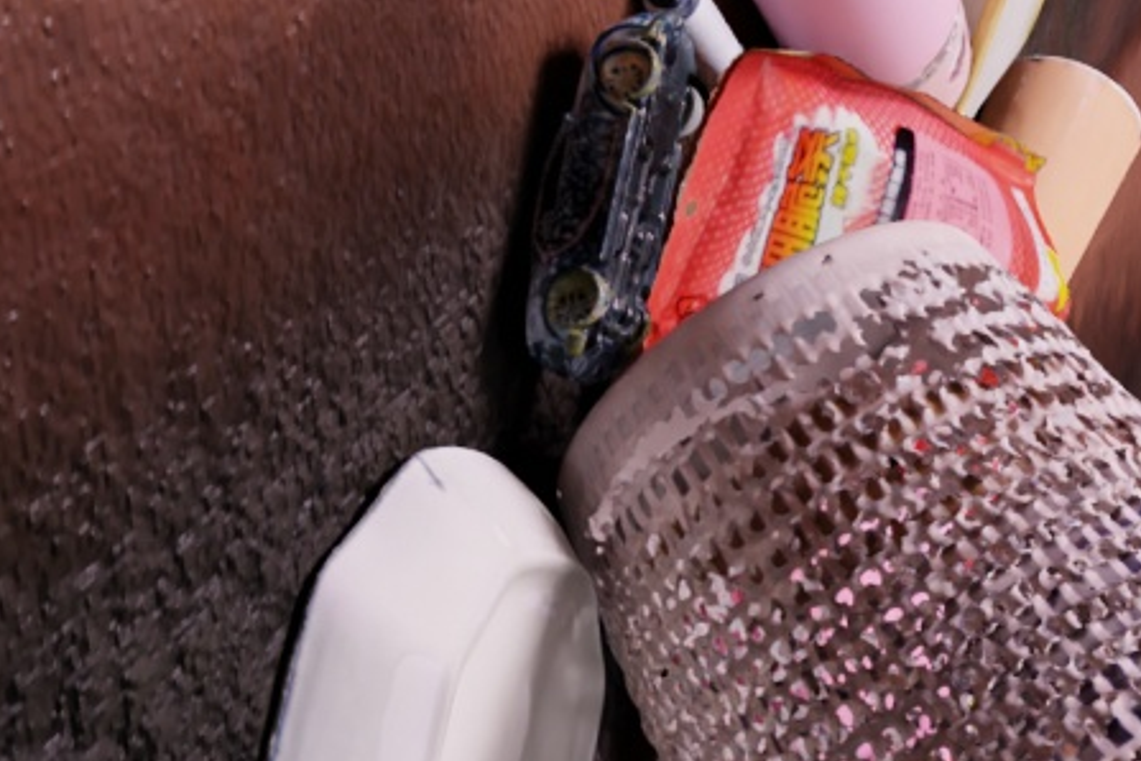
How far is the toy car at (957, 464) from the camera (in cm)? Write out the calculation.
Edges: (955, 377), (951, 557)
Real span ≈ 8.3 cm
Span in the image = √((955 - 951)² + (557 - 377)²) = 180 px
Focal length ≈ 2340 px
Depth = focal length × real span / span in the image = 2340 × 8.3 / 180 = 107.9 cm
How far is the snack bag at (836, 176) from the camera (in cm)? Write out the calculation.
Edges: (650, 286), (1069, 286)
Real span ≈ 13.9 cm
Span in the image = 1069 - 650 = 419 px
Depth = focal length × real span / span in the image = 2340 × 13.9 / 419 = 77.6 cm
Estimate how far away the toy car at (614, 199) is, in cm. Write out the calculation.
Edges: (657, 14), (561, 377)
Real span ≈ 10.4 cm
Span in the image = √((657 - 561)² + (377 - 14)²) = 375 px
Depth = focal length × real span / span in the image = 2340 × 10.4 / 375 = 64.9 cm
